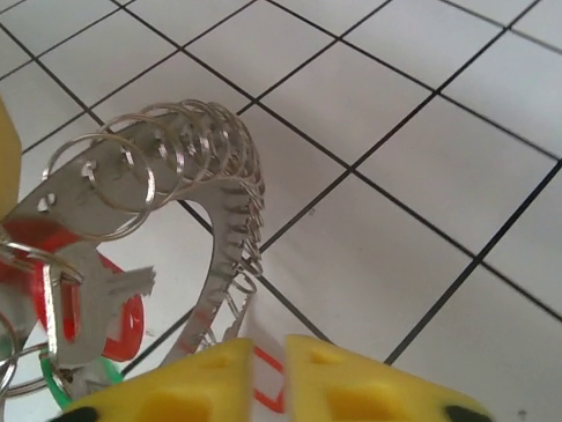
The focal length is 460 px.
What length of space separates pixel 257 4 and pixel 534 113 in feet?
0.86

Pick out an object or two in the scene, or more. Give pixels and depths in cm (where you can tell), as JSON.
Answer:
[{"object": "red tag", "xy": [116, 326]}, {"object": "keys", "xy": [104, 297], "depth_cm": 10.7}, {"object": "green tag", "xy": [81, 382]}]

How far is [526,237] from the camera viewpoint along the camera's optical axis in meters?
0.29

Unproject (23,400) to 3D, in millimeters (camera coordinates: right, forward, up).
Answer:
(-145, 254, -107)

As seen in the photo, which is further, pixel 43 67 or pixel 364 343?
pixel 43 67

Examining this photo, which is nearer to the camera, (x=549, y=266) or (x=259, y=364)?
(x=259, y=364)

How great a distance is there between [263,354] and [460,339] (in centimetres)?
10.9

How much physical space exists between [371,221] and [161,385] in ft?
0.79

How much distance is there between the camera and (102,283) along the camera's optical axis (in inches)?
4.15

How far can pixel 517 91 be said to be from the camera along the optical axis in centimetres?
34.9

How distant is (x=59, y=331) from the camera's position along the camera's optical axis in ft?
0.30

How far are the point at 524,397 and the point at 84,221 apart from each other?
0.783 ft

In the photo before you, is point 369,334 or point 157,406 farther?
point 369,334

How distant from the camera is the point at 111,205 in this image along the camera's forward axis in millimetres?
101

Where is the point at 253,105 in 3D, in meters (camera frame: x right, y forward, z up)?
(-0.022, 0.360, 0.084)

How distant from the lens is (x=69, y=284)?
0.10 meters

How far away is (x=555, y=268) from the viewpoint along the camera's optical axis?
10.86 inches

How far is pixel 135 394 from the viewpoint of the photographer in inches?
2.73
